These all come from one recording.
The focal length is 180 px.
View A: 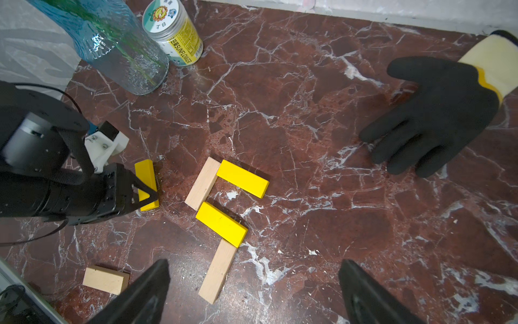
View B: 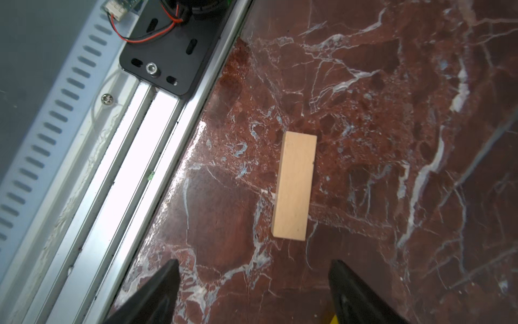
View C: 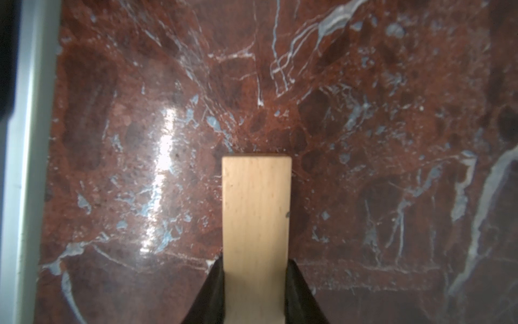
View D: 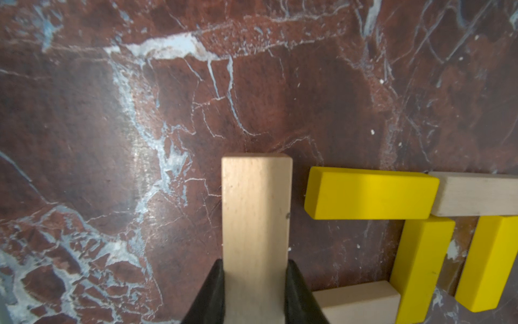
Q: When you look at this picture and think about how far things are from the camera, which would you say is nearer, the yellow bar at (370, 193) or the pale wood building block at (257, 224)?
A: pale wood building block
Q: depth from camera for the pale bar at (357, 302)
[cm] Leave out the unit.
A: 14.0
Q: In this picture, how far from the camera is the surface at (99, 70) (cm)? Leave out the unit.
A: 9.2
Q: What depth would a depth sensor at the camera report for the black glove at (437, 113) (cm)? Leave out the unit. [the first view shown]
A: 25.7
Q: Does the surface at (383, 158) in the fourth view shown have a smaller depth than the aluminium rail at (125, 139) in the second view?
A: yes
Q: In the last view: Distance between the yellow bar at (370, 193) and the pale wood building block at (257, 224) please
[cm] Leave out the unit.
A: 8.6
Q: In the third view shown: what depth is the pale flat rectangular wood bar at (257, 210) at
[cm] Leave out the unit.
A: 7.7
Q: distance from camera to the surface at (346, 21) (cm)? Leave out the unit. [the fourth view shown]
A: 10.7
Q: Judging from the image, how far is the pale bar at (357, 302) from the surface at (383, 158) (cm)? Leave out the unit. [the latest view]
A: 10.5
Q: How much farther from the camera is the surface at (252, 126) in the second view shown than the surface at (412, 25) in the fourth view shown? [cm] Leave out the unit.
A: 6.6
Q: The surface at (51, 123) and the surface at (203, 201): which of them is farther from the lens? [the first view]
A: surface at (203, 201)
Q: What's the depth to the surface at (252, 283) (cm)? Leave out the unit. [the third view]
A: 8.2
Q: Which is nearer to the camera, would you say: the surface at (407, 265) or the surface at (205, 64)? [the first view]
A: surface at (407, 265)
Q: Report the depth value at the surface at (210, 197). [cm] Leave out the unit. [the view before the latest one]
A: 9.2
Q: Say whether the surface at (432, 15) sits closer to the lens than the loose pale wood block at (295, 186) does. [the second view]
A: no
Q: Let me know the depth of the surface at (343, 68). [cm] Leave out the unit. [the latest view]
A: 11.3
